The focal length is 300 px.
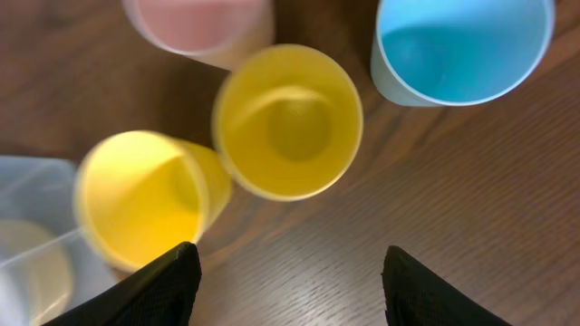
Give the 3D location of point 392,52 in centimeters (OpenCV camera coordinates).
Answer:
(7.9, -8.2, 21.9)

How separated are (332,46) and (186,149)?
0.449ft

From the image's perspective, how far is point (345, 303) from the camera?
0.237 m

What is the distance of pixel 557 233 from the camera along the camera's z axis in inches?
8.44

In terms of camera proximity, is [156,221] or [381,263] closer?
[156,221]

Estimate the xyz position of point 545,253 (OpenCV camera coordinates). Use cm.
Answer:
(19.1, 6.8, 21.6)

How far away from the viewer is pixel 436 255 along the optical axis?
0.226 meters

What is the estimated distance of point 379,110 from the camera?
0.735ft

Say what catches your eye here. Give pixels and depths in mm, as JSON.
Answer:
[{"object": "light blue cup", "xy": [462, 45], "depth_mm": 188}]

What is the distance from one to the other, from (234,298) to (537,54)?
0.256m

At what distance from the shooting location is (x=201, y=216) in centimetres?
15.6

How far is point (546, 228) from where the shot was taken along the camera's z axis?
215mm

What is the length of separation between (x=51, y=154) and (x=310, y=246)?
9.55 inches

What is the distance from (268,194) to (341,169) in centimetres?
4.0

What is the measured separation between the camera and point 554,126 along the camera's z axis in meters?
0.210

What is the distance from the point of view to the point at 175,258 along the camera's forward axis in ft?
0.259

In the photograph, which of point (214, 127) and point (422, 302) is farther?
point (214, 127)

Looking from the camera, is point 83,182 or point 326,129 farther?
point 326,129
